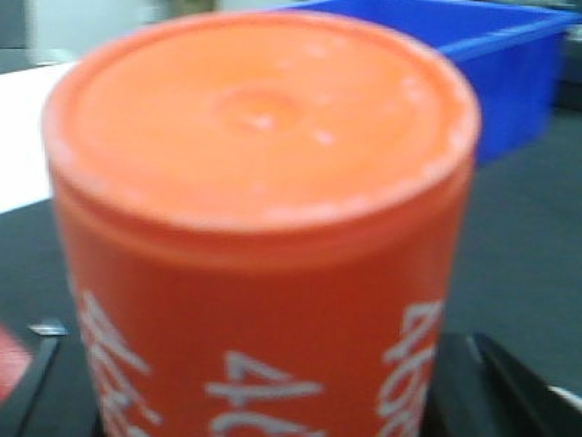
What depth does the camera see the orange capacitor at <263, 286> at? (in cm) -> about 6.8 cm
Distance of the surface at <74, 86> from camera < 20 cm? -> yes
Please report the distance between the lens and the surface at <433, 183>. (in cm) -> about 7.2 cm
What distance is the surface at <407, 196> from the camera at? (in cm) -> about 7.0 cm
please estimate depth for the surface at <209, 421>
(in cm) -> about 7.6 cm
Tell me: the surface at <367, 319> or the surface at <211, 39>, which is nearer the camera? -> the surface at <367, 319>
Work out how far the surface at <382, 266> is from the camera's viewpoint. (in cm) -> about 7.1 cm
